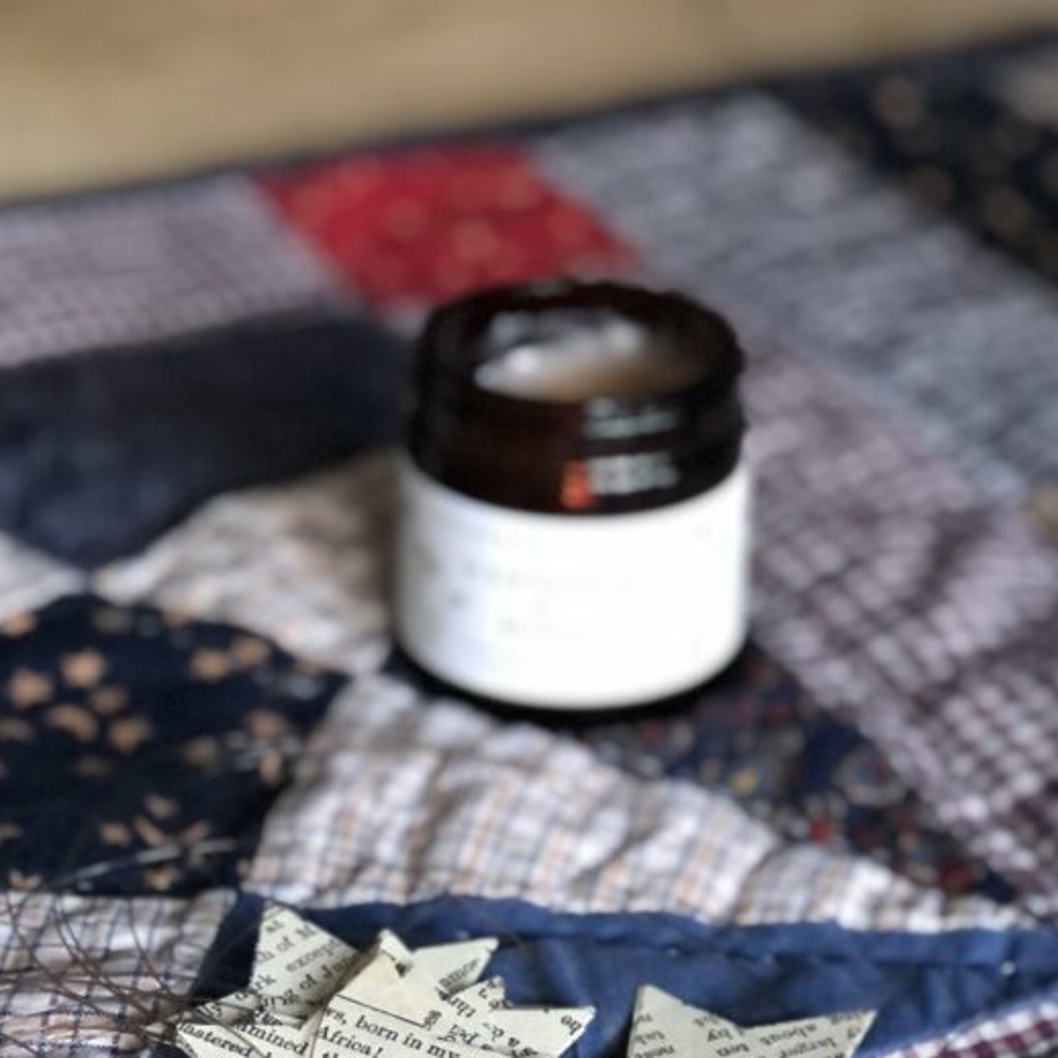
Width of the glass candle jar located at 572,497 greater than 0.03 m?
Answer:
Yes.
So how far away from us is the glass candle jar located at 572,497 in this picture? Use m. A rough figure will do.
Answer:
0.61
